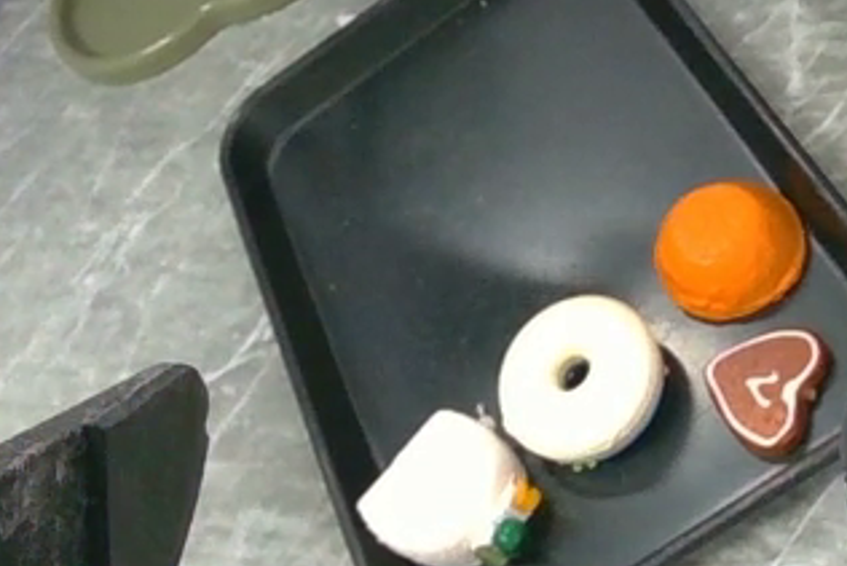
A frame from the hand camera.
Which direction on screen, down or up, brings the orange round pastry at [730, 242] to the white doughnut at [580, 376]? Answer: Down.
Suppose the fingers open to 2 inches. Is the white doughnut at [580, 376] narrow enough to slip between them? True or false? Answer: False.
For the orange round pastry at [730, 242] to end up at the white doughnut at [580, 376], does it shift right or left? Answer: Left.
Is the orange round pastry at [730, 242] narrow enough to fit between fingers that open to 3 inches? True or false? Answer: True.
